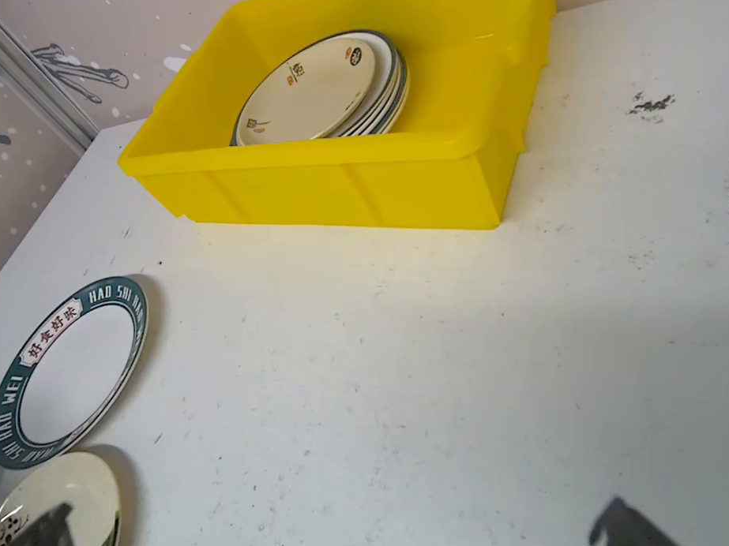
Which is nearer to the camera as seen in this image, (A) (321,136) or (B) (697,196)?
(B) (697,196)

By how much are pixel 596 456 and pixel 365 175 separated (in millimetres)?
213

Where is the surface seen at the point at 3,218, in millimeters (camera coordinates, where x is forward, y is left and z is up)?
(770, 542, 78)

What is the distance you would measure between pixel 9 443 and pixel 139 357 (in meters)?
0.134

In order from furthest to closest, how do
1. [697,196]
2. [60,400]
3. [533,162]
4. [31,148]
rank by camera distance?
[31,148] > [60,400] > [533,162] > [697,196]

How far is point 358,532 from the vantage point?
0.313 meters

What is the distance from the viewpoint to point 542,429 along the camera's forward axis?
300 mm

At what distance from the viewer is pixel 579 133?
0.401 meters

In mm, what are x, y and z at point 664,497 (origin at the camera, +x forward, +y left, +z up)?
(262, -139, -97)

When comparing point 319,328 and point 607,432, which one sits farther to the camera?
point 319,328

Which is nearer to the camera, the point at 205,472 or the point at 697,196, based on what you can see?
the point at 697,196

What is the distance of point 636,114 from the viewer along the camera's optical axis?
0.388m

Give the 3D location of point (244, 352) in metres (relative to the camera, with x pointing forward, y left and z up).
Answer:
(0.424, 0.096, -0.058)

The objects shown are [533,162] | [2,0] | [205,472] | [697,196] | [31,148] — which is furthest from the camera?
[31,148]

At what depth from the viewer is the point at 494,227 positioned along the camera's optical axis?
38.3 centimetres

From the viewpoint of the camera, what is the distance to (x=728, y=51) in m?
0.383

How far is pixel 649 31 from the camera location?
1.400 feet

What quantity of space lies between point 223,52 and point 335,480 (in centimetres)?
45.3

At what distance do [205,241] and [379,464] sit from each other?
0.977 feet

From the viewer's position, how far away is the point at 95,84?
776 mm

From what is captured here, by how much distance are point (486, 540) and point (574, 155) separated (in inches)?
9.91

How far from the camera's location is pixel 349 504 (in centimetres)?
32.3

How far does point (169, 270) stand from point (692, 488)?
45.1 cm
